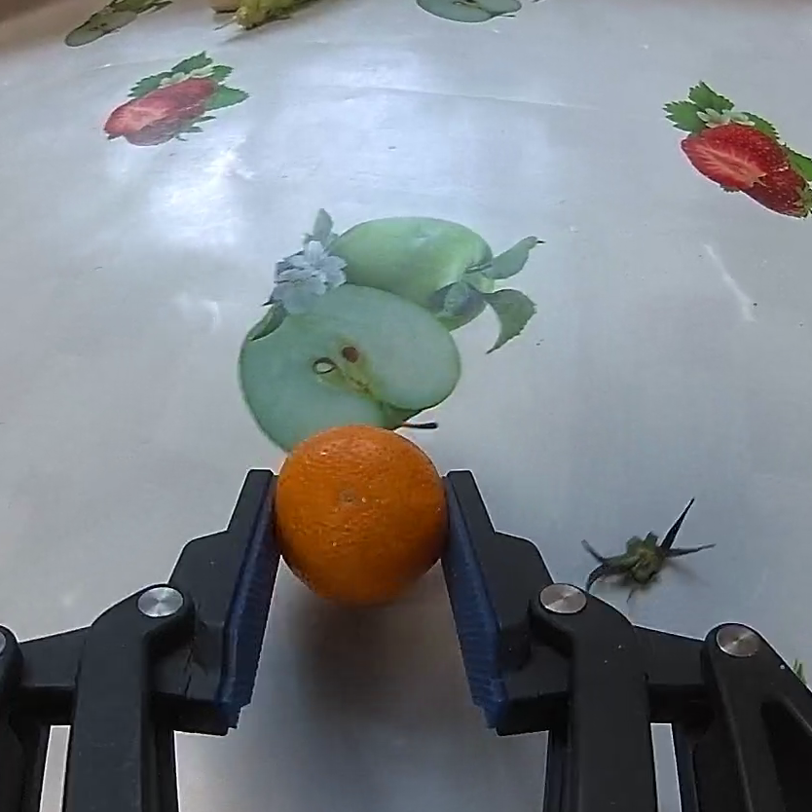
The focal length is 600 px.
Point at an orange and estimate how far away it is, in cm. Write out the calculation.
Pixel: (358, 496)
Endpoints: (348, 425), (372, 604)
Span in the image = √((372 − 348)² + (604 − 425)²) = 181 px
Actual span ≈ 3.3 cm
Distance = focal length × actual span ÷ span in the image = 600 × 3.3 ÷ 181 = 10.9 cm
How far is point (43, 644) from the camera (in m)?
0.068
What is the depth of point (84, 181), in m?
0.237
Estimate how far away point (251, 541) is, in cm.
9.3
